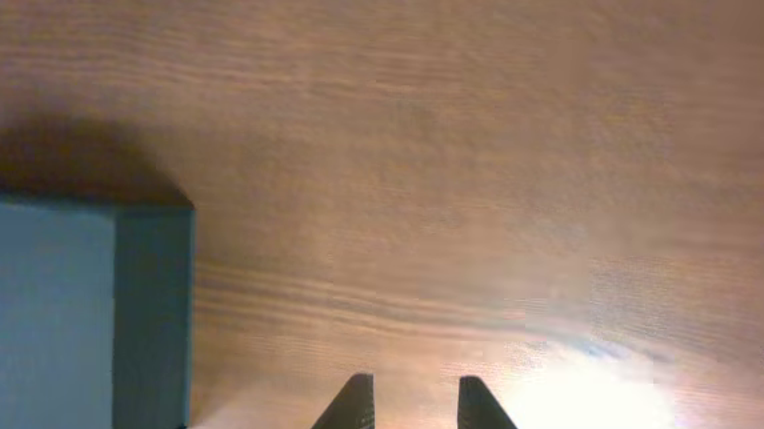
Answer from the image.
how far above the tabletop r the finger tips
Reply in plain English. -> The tool tip's height over the tabletop is 228 mm.
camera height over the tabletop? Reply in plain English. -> The camera is 319 mm above the tabletop.
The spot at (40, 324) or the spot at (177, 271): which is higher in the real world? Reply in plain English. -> The one that's higher is the spot at (40, 324).
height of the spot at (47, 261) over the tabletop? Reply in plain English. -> The spot at (47, 261) is 84 mm above the tabletop.
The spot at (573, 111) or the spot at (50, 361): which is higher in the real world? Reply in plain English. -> Of the spot at (573, 111) and the spot at (50, 361), the spot at (50, 361) is higher.
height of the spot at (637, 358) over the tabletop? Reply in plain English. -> The spot at (637, 358) is 0 mm above the tabletop.
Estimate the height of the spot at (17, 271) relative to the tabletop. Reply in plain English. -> Measured up from the tabletop, the spot at (17, 271) is at 84 mm.
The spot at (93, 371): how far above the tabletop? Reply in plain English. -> Measured up from the tabletop, the spot at (93, 371) is at 83 mm.
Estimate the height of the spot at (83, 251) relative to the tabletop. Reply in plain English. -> The spot at (83, 251) is 84 mm above the tabletop.
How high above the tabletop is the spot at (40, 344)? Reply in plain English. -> Measured up from the tabletop, the spot at (40, 344) is at 84 mm.
